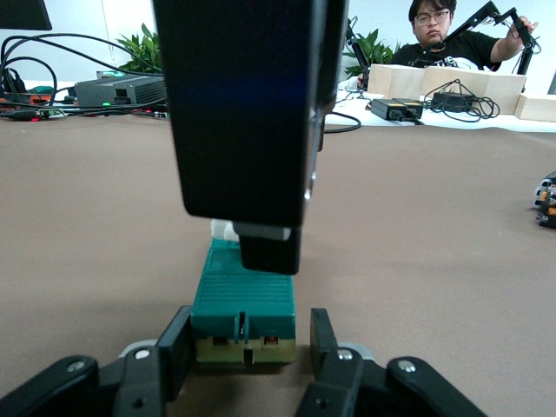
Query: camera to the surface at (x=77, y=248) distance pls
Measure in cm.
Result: 23.0
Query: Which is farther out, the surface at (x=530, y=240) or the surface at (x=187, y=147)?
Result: surface at (x=530, y=240)
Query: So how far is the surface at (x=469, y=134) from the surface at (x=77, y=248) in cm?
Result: 60.6
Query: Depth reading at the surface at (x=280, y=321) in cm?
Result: 13.7
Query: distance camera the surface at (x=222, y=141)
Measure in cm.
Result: 7.7
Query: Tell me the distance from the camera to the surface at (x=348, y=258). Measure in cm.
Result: 22.7
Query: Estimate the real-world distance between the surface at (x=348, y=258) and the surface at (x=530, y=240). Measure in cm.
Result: 14.8
